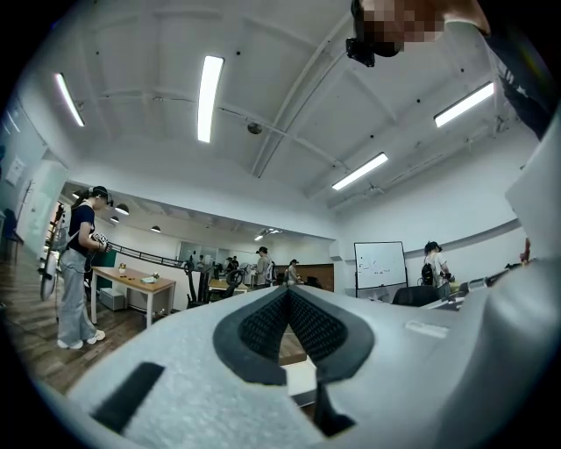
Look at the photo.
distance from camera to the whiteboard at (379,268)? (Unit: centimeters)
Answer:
approximately 210.7 cm
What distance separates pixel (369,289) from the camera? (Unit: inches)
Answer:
approximately 87.2 in
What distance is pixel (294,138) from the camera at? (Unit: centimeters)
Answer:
approximately 169.6 cm
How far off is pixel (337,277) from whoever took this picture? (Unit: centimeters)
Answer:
approximately 361.0 cm
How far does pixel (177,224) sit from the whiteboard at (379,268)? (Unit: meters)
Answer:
approximately 6.637 m
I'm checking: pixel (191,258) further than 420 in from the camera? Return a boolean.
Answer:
false
